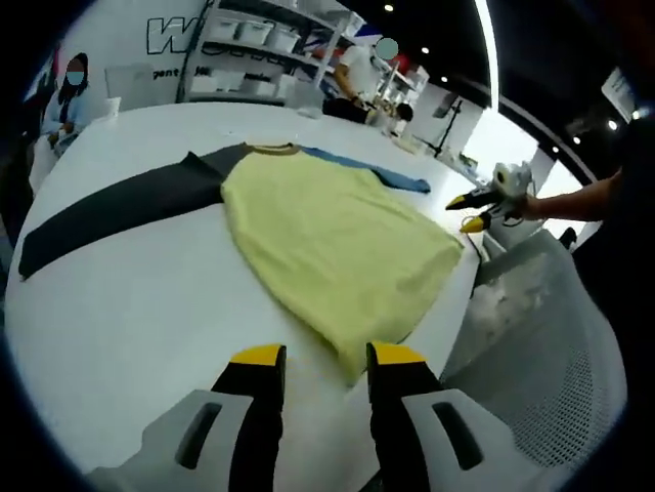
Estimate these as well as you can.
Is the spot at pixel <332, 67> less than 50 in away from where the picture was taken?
No.
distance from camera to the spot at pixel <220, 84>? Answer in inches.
61.3
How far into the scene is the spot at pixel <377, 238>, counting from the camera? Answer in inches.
11.2
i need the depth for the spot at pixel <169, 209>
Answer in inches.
7.4
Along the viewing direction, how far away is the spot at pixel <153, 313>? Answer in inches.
4.5
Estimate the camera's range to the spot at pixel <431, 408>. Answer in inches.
2.0
